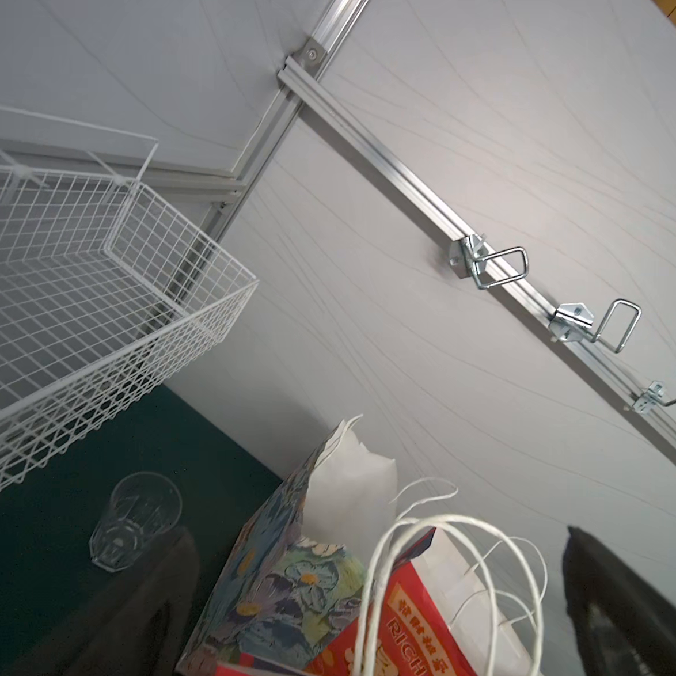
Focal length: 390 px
<question>How far forward along the tool axis does the bag at pixel [285, 598] sit relative to the gripper's fingertips?</question>
<answer>around 17.9 cm</answer>
<question>The bag at pixel [285, 598], left or right of the fingertips, and how much?</question>
<answer>9.4 cm left</answer>
